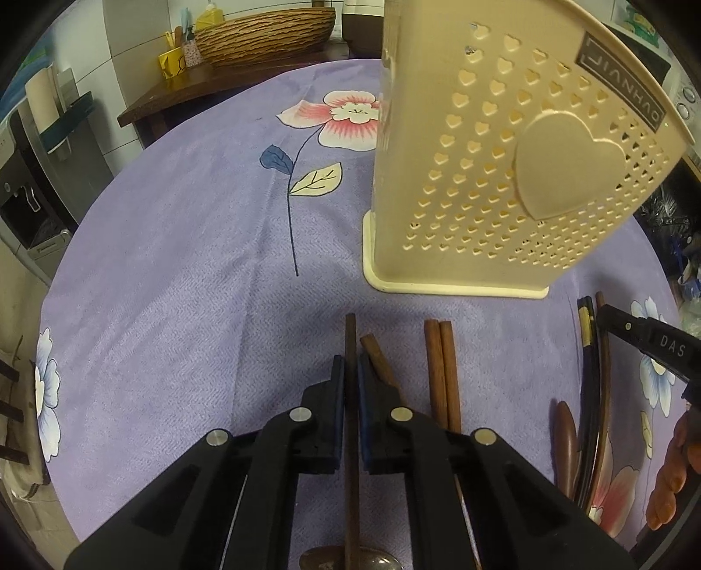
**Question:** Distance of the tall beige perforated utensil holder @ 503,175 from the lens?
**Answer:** 7.4 centimeters

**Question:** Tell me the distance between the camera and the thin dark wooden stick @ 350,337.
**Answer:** 13.1 centimeters

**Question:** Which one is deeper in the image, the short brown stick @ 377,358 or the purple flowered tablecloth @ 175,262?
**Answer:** The purple flowered tablecloth

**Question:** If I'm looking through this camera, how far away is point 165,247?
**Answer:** 15.4 centimeters

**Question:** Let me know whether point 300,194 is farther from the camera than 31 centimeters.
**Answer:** No

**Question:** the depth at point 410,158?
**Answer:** 7.5 centimeters

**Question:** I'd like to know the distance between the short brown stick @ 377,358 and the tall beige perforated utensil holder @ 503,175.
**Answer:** 9.6 centimeters

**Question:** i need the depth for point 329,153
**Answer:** 20.6 centimeters

